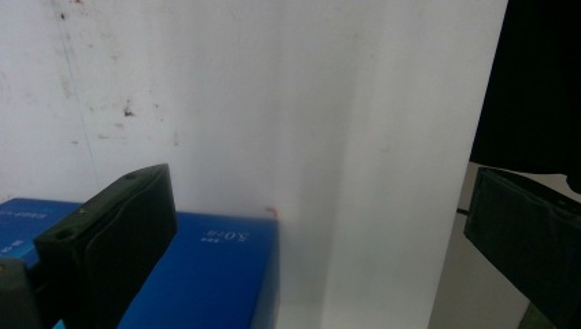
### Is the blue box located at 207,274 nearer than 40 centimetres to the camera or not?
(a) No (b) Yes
b

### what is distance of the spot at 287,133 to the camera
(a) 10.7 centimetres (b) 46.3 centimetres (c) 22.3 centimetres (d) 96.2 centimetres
c

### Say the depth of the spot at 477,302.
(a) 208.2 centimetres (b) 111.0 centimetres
b

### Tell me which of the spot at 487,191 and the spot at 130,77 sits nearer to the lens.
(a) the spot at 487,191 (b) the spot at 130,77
a

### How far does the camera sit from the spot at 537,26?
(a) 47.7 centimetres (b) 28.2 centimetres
b

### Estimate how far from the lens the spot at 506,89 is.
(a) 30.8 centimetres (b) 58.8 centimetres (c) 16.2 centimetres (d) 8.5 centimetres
a

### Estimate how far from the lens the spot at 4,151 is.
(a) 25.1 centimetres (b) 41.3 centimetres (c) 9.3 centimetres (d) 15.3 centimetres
a

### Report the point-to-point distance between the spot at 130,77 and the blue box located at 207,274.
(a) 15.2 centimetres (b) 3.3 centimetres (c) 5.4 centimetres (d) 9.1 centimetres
a

